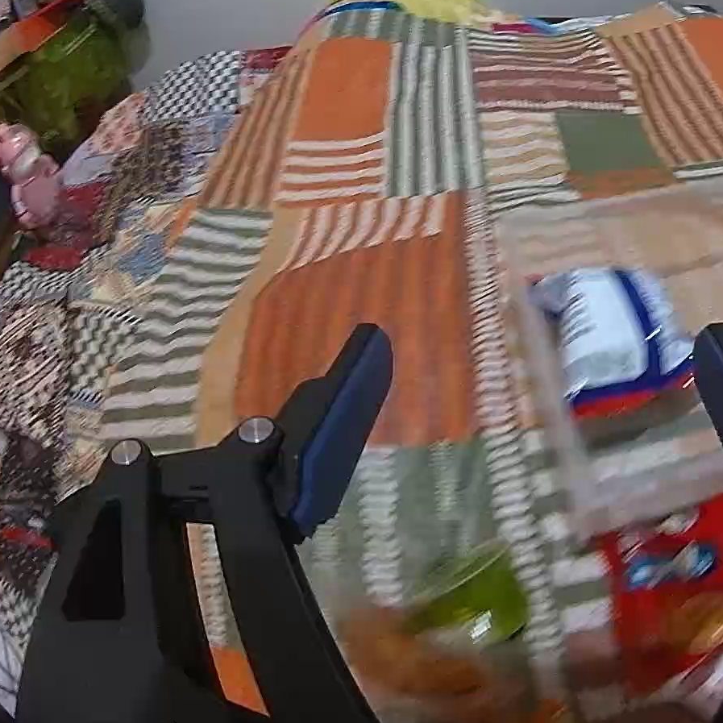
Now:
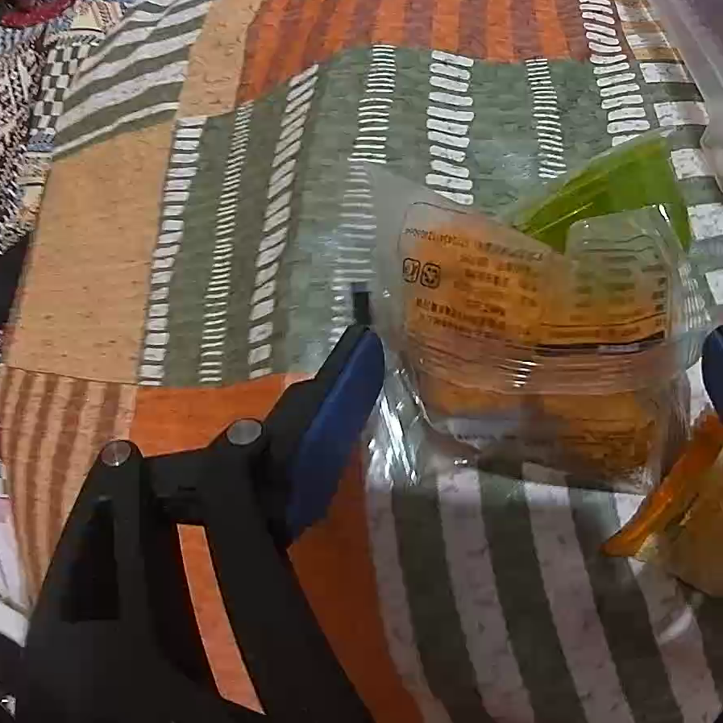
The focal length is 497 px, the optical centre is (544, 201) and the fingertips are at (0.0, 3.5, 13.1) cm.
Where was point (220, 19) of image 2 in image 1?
[211, 378]
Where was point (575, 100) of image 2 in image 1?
[466, 487]
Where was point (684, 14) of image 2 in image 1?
[553, 394]
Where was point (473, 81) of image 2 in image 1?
[395, 469]
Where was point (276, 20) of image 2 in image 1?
[253, 387]
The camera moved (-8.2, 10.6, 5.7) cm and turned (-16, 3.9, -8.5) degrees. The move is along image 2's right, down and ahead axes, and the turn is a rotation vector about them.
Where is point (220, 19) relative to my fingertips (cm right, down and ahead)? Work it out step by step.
Match in image 1: (211, 378)
Lens distortion: too large to triangulate
Depth: about 20.9 cm
Right of the camera: about -17.2 cm
Down from the camera: about -9.6 cm
Offset = (right, down, depth) - fingertips = (-17.2, -9.6, 20.9) - (0.0, 3.5, 13.1) = (-17.2, -13.1, 7.8) cm
Would closing now pinch that exact spot? no
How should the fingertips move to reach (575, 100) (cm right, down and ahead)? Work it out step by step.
Match in image 1: (466, 487)
Lens distortion: too large to triangulate
Depth: about 19.1 cm
Right of the camera = (x - centre x) * depth / focal length = (575 - 544) * 19.1 / 497 = 1.2 cm
Down from the camera = (y - centre y) * depth / focal length = (100 - 201) * 19.1 / 497 = -3.9 cm
Offset = (right, down, depth) - fingertips = (1.2, -3.9, 19.1) - (0.0, 3.5, 13.1) = (1.2, -7.4, 6.0) cm
Would closing now pinch that exact spot? no
